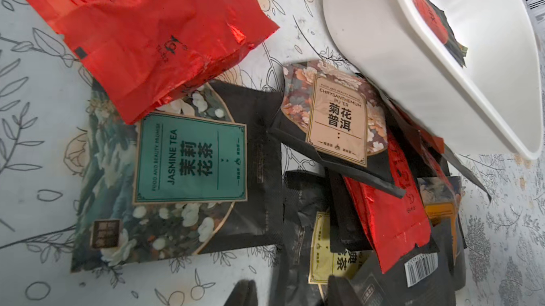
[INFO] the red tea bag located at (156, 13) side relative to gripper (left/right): left
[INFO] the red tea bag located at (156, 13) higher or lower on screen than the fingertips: higher
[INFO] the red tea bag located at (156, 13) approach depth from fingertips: 2.2 inches
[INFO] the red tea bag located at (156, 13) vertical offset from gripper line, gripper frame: 3.2 inches up
